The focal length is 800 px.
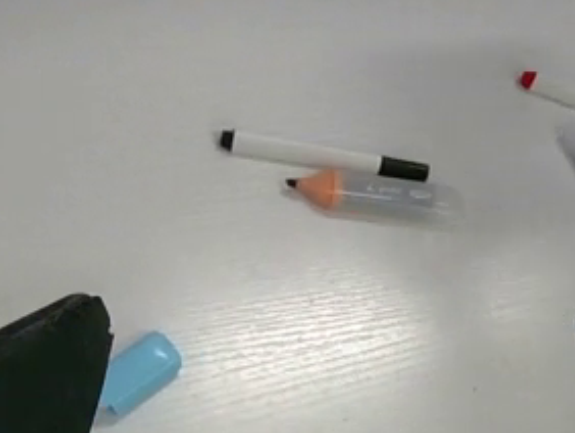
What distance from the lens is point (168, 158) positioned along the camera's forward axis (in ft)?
1.461

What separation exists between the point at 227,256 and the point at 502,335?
157 millimetres

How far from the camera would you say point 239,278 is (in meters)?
0.421

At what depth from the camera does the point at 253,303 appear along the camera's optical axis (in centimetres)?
41.6

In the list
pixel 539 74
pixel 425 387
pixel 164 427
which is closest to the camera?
pixel 164 427

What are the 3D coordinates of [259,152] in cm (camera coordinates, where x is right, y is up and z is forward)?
(-1.4, 3.6, 45.2)

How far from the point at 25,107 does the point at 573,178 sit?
327 millimetres

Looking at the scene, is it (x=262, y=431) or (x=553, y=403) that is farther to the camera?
(x=553, y=403)

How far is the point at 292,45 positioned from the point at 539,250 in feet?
0.641

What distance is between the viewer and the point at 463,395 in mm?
414

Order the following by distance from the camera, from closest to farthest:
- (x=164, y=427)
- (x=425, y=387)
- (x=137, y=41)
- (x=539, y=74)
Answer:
1. (x=164, y=427)
2. (x=425, y=387)
3. (x=137, y=41)
4. (x=539, y=74)

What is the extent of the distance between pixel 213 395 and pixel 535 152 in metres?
0.254

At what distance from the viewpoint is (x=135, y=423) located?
38.0cm

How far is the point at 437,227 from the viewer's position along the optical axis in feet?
1.500

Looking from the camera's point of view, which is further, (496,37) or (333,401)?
(496,37)

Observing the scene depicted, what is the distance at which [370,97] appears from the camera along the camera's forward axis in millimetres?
490

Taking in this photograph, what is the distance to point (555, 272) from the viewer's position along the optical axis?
458mm

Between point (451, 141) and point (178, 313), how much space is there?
0.199 metres

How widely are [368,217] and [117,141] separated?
5.65 inches

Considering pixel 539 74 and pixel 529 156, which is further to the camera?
pixel 539 74

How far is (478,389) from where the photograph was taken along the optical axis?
41.7 centimetres

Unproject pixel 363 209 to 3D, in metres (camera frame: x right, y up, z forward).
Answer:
(0.044, 0.004, 0.448)

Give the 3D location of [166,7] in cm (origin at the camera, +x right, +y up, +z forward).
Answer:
(-7.2, 12.6, 49.2)
